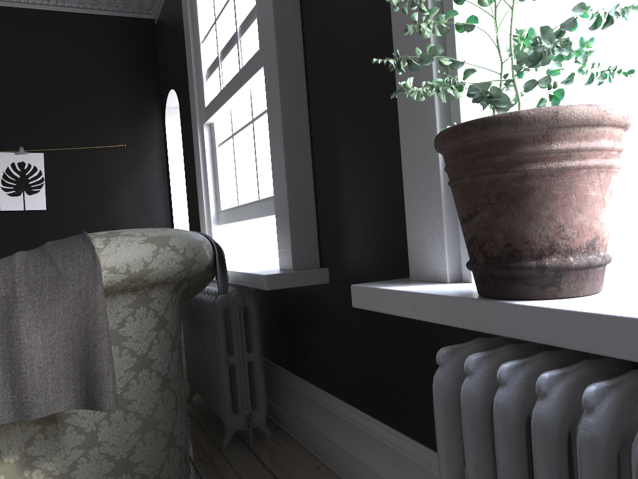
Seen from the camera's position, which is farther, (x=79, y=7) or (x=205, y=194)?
(x=79, y=7)

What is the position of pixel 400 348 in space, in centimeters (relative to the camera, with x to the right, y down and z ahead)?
(29, 35, 195)

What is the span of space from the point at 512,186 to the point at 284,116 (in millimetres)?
1607

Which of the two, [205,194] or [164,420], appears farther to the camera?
[205,194]

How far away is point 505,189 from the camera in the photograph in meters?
1.01

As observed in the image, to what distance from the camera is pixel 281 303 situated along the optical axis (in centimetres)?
304

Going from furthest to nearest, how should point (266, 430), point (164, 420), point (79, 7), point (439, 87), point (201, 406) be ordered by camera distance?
1. point (79, 7)
2. point (201, 406)
3. point (266, 430)
4. point (164, 420)
5. point (439, 87)

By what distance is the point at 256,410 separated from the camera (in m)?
2.93

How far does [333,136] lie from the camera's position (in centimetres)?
230

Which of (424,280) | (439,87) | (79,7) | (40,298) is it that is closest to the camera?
(439,87)

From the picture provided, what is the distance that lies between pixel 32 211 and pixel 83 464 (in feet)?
14.0

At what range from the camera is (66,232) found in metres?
5.63

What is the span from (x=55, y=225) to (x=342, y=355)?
14.1ft

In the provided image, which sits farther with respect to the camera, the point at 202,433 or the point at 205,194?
the point at 205,194

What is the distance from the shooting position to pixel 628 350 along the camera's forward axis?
0.81m

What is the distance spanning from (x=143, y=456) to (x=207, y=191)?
2.24m

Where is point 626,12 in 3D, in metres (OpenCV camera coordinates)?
(0.55, -0.42, 0.98)

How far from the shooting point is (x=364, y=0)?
198 cm

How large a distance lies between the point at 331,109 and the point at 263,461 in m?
1.66

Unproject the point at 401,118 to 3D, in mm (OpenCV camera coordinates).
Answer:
(236, -379, 1582)

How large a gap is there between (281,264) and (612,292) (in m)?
1.70

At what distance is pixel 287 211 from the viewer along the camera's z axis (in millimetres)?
2465

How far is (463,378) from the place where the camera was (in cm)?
111
